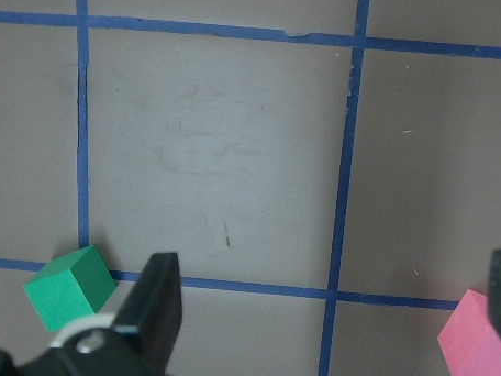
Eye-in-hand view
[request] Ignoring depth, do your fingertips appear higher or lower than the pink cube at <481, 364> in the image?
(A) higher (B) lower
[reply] (A) higher
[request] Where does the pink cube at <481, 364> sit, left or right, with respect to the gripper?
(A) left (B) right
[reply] (B) right
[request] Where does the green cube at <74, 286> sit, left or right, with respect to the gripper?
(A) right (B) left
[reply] (B) left
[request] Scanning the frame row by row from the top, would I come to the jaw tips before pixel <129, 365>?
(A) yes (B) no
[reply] (A) yes
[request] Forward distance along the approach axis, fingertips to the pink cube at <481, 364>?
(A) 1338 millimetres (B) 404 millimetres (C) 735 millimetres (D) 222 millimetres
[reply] (D) 222 millimetres
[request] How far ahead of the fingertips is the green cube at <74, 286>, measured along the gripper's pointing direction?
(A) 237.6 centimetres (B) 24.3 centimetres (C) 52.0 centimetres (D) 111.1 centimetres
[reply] (B) 24.3 centimetres
